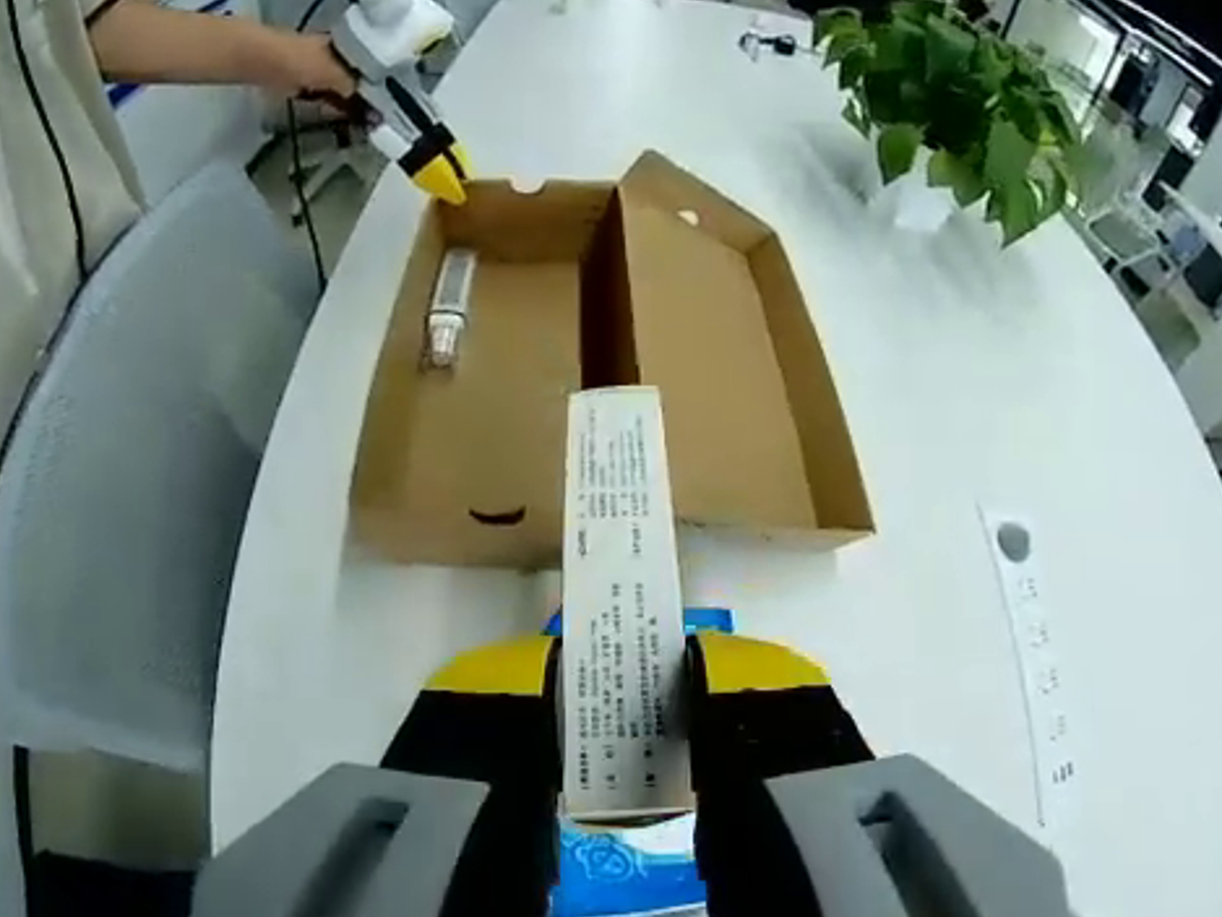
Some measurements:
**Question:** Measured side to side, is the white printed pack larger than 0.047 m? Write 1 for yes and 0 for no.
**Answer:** 0

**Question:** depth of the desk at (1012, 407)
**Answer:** 0.460 m.

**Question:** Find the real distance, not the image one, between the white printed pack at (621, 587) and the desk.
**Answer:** 0.521 m.

